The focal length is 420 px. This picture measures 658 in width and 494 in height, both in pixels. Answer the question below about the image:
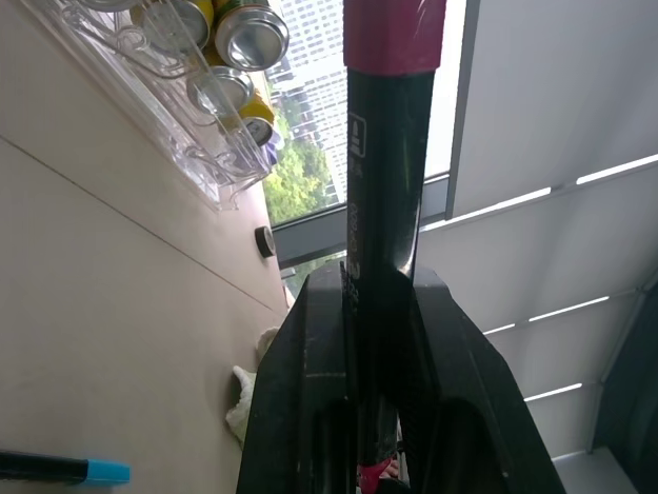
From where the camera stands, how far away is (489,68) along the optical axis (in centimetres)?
88.1

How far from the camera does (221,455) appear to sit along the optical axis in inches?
12.11

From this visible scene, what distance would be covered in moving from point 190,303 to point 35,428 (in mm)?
169

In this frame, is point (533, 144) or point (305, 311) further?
point (533, 144)

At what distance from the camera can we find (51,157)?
227mm

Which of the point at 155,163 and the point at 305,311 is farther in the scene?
the point at 155,163

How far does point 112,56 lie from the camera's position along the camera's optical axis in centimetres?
30.7

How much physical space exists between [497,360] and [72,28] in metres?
0.33

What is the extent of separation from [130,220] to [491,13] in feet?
2.59

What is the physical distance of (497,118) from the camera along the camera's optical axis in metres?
0.98

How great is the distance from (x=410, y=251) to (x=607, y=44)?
105.7 cm

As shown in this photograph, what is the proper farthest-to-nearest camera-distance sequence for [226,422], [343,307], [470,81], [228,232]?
1. [470,81]
2. [228,232]
3. [226,422]
4. [343,307]

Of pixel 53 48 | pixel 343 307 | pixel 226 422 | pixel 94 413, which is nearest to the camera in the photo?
pixel 343 307

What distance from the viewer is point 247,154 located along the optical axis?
17.36 inches

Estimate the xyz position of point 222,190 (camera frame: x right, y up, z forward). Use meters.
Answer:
(-0.124, 0.066, 0.490)

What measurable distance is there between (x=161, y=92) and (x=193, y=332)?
0.20 metres

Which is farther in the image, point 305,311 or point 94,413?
point 94,413

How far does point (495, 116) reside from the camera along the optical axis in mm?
970

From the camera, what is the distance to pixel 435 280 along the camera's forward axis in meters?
0.08

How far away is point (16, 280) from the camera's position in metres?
0.18

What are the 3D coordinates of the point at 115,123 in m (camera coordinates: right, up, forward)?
(-0.155, 0.089, 0.304)

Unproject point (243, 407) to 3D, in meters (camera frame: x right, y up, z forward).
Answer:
(-0.067, -0.127, 0.329)

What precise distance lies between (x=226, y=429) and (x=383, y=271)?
1.007 feet
